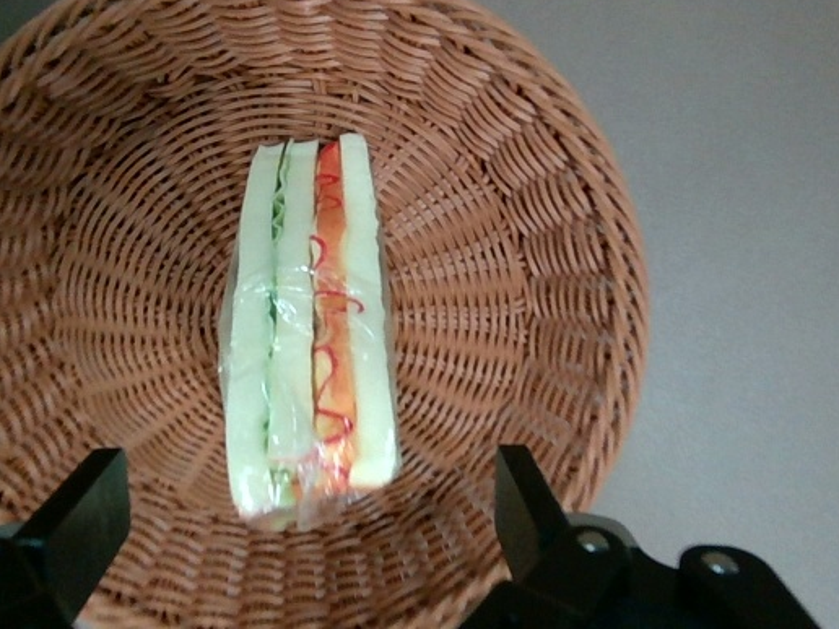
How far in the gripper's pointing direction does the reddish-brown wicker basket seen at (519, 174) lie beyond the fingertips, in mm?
112 millimetres from the fingertips.
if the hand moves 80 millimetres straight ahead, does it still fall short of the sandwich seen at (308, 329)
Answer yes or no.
no
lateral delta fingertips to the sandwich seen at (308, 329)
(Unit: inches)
0.6 inches left, approximately.
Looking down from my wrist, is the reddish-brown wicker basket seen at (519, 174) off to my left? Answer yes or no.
no
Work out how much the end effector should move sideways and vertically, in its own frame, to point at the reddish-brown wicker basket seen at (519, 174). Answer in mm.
Move 66 millimetres right and 65 millimetres up.
